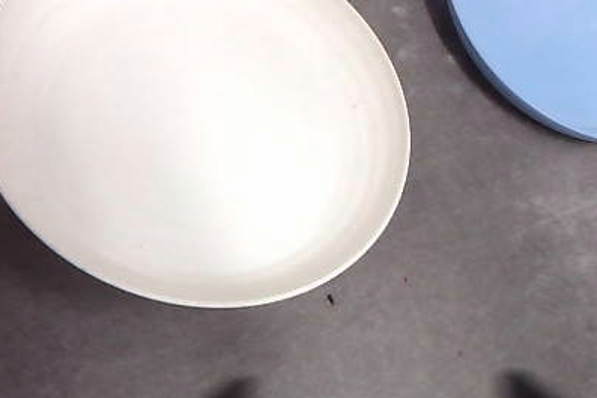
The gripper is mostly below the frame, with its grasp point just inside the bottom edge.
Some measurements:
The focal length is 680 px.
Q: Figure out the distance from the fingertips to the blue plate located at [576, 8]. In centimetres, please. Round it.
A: About 42 centimetres
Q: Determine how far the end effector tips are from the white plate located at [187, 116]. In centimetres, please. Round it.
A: About 26 centimetres
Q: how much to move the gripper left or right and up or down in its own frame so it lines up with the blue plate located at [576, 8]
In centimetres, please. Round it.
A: Right by 14 centimetres / up by 5 centimetres
